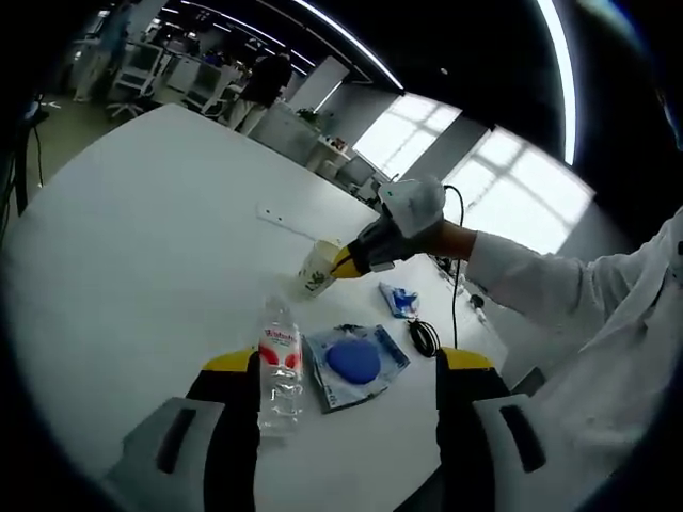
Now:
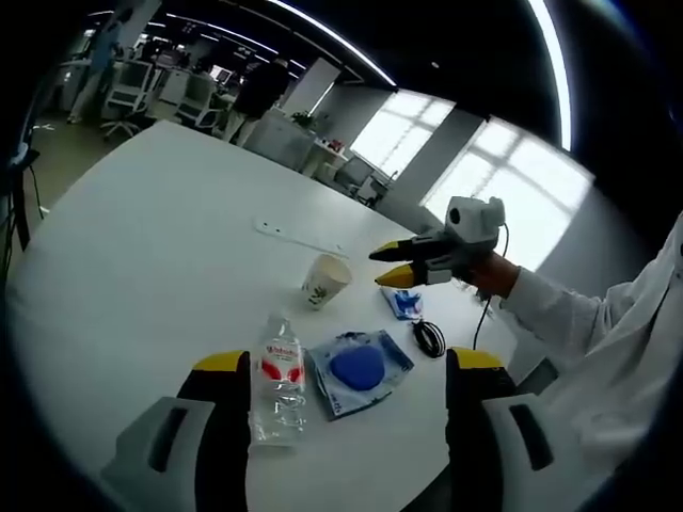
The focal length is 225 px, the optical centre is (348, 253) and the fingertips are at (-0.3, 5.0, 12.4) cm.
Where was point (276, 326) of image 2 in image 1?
[275, 310]
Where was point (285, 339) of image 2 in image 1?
[284, 324]
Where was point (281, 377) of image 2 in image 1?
[278, 362]
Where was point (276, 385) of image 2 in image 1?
[274, 371]
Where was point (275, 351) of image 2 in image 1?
[274, 335]
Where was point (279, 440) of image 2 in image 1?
[272, 430]
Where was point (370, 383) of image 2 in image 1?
[366, 377]
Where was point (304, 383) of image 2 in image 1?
[301, 371]
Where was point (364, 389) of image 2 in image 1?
[360, 383]
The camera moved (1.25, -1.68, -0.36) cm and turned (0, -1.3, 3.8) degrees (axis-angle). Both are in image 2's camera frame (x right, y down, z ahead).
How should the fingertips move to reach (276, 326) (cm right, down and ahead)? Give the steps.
In image 1: (275, 310)
Lens distortion: too large to triangulate
Depth ≈ 26.6 cm
Right of the camera ≈ -9.1 cm
Down from the camera ≈ 9.4 cm
From the fingertips = (right, down, depth) - fingertips = (-9.1, 9.4, 26.6) - (-0.3, 5.0, 12.4) = (-8.8, 4.4, 14.2) cm
If I closed now, would that point be between the fingertips? no
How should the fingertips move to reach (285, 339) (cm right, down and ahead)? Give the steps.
In image 1: (284, 324)
Lens distortion: too large to triangulate
Depth ≈ 24.3 cm
Right of the camera ≈ -7.4 cm
Down from the camera ≈ 10.1 cm
From the fingertips = (right, down, depth) - fingertips = (-7.4, 10.1, 24.3) - (-0.3, 5.0, 12.4) = (-7.1, 5.1, 11.9) cm
If I closed now, would that point be between the fingertips? no
